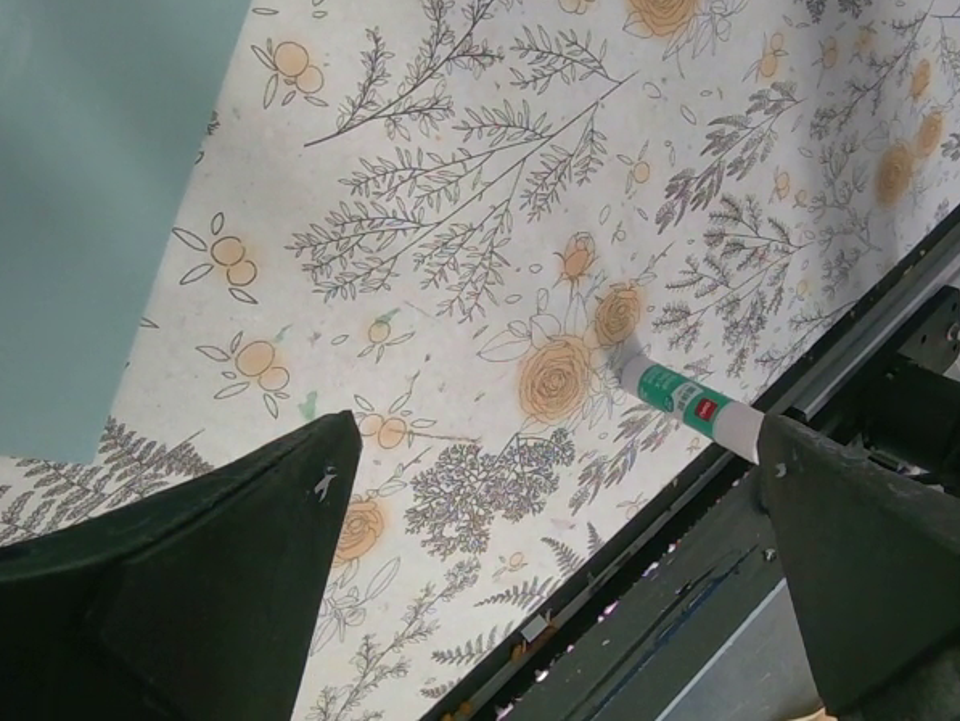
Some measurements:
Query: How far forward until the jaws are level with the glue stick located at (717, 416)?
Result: Approximately 0.081 metres.
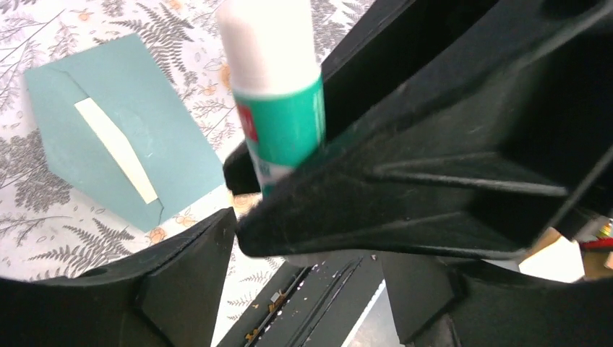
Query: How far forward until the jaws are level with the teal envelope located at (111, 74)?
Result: Approximately 0.254 metres.
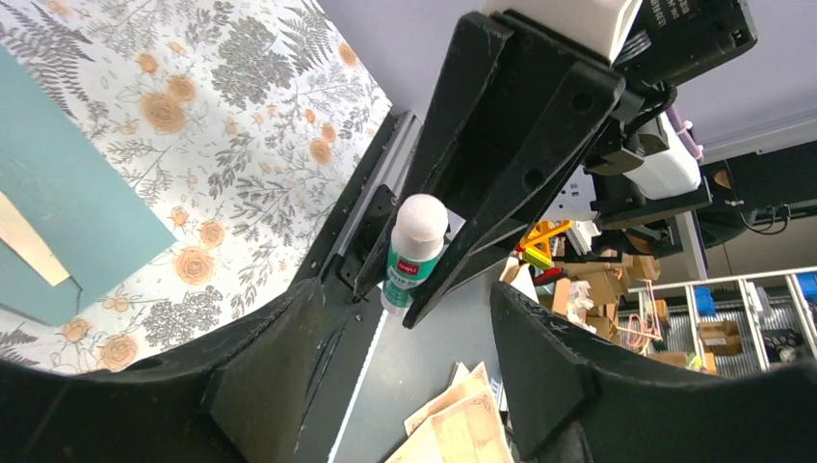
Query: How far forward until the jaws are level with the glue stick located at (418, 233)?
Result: Approximately 0.009 metres.
